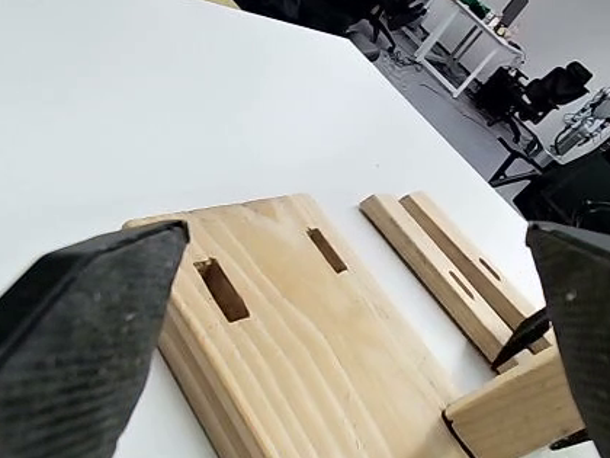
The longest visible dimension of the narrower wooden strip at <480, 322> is 162 mm.
